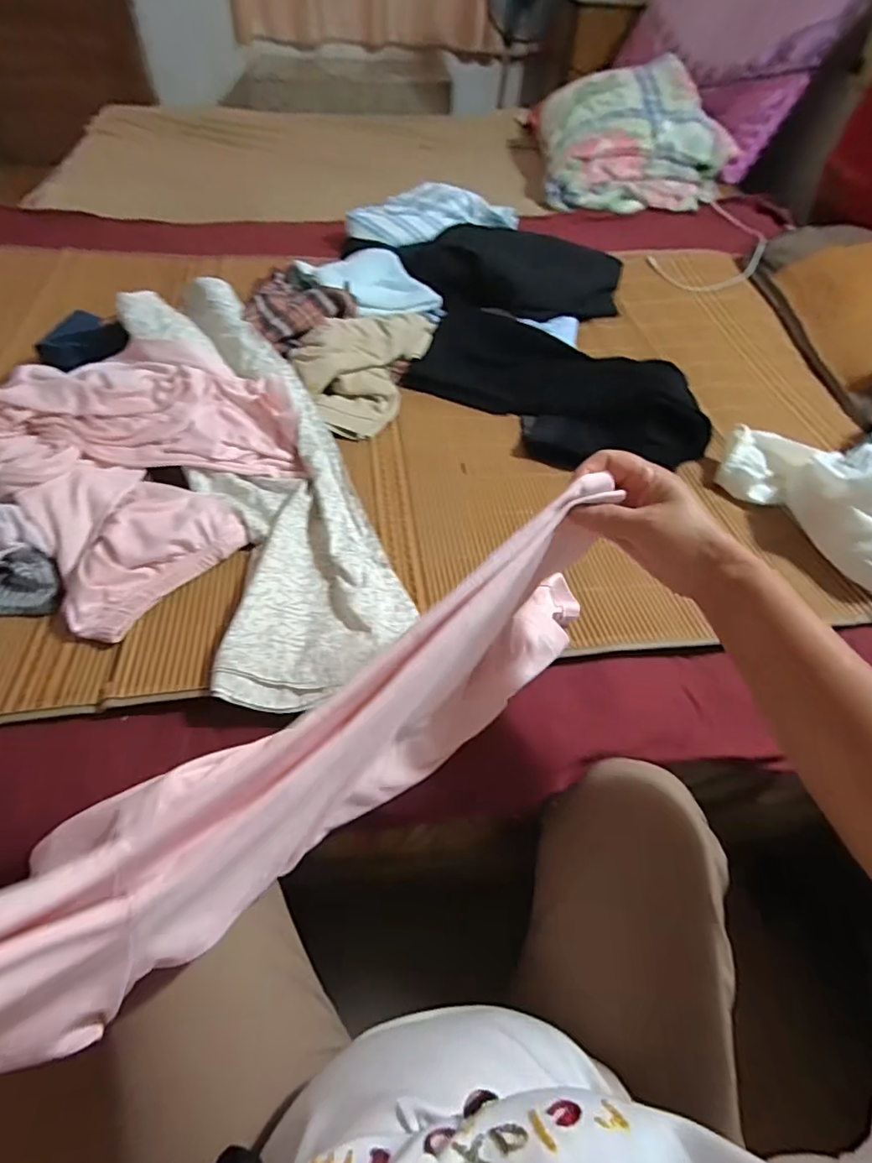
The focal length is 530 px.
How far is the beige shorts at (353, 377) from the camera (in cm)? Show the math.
Endpoints: (289, 354), (424, 354)
Actual size ≈ 20.9 cm
Size in the image = 424 − 289 = 135 px
Distance from the camera = focal length × actual size / size in the image = 530 × 20.9 / 135 = 82.1 cm
